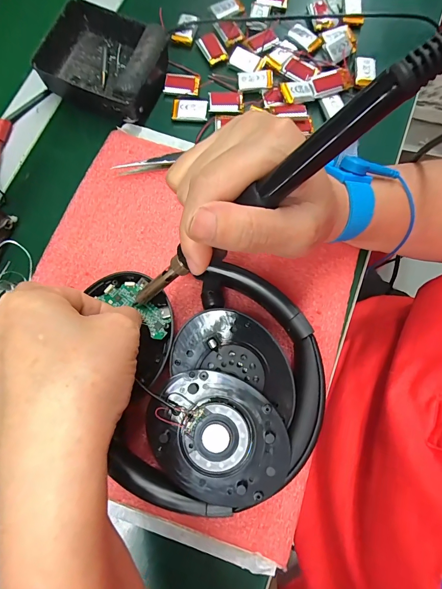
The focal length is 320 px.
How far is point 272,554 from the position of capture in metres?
0.204

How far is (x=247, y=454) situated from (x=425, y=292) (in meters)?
0.204

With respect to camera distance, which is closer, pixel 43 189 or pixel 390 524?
pixel 390 524

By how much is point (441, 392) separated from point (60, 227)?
291mm

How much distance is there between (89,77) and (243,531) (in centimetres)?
38.4

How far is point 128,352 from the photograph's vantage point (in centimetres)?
15.1

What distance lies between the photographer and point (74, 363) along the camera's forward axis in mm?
131

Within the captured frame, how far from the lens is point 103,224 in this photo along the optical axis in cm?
25.6

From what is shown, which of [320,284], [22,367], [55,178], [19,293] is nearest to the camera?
[22,367]

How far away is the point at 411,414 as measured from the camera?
8.10 inches

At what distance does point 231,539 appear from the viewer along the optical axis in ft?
0.675

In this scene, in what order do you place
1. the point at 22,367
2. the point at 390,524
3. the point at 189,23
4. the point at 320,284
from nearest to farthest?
the point at 22,367
the point at 390,524
the point at 320,284
the point at 189,23

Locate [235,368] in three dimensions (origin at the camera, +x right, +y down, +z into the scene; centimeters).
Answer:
(0.9, 4.7, 20.2)

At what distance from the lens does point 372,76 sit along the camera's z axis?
0.301m

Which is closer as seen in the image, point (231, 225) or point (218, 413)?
point (231, 225)

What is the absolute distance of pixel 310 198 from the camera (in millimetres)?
153

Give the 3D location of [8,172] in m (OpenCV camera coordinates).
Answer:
(-0.178, -0.102, 0.272)

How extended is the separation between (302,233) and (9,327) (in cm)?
13.6

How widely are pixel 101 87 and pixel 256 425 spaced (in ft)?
1.015

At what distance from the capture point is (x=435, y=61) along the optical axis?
100 millimetres

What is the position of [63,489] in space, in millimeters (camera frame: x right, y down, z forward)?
(-54, 67, 110)

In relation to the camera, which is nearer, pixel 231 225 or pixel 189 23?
pixel 231 225

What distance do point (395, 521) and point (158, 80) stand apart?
1.225 ft
